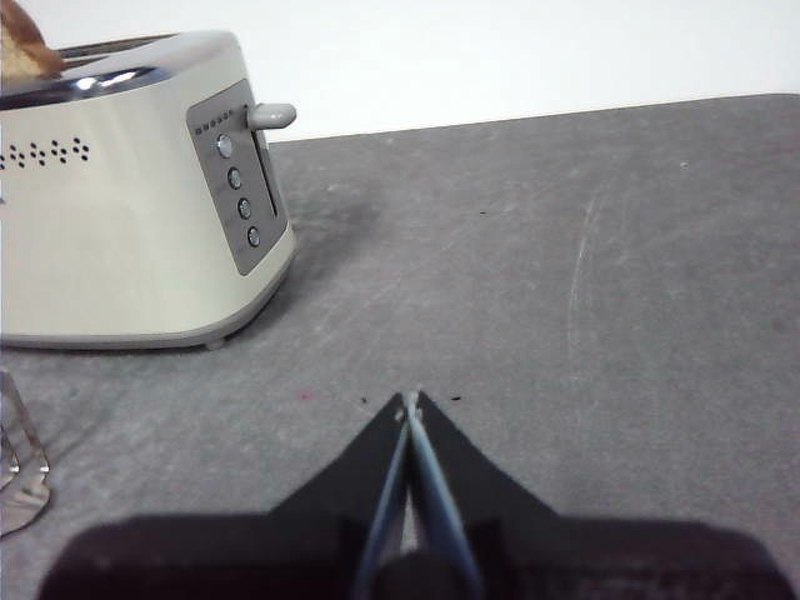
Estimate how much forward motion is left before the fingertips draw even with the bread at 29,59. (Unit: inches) It's 9.1 inches.
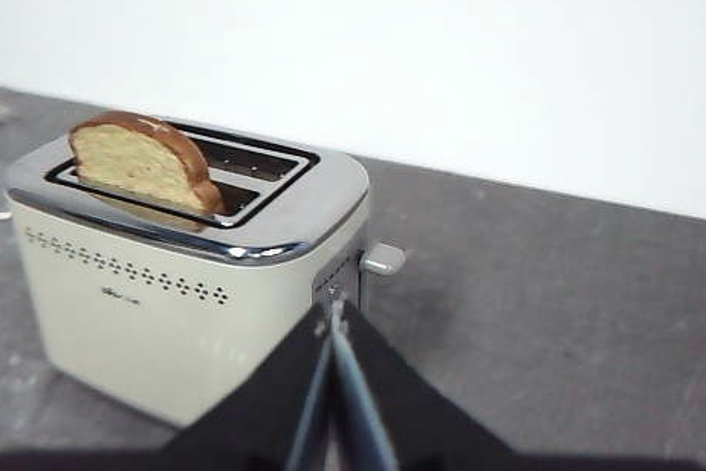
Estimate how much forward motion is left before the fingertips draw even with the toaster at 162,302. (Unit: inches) It's 10.8 inches.
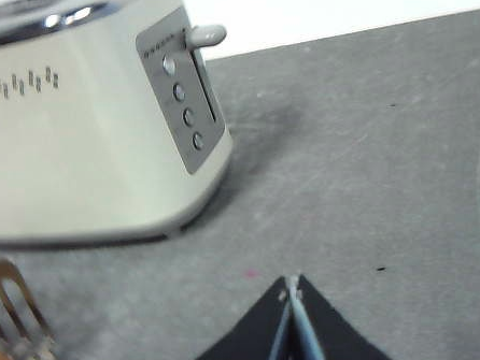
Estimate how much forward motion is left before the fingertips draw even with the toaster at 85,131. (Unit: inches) It's 8.6 inches.
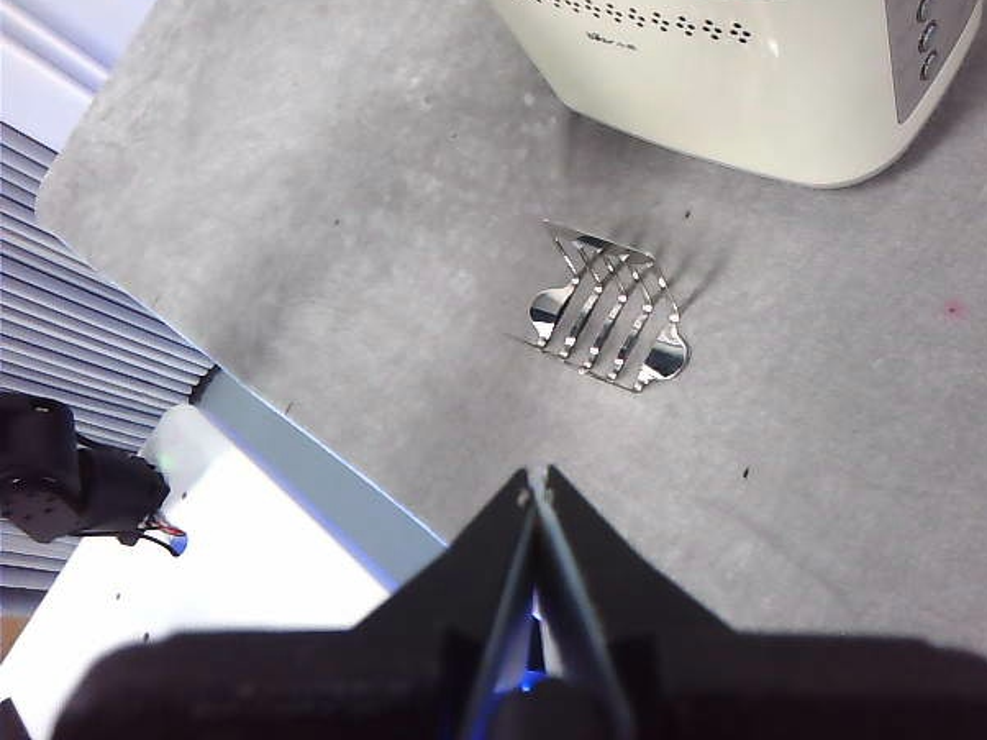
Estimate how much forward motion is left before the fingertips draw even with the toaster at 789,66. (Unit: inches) It's 9.3 inches.
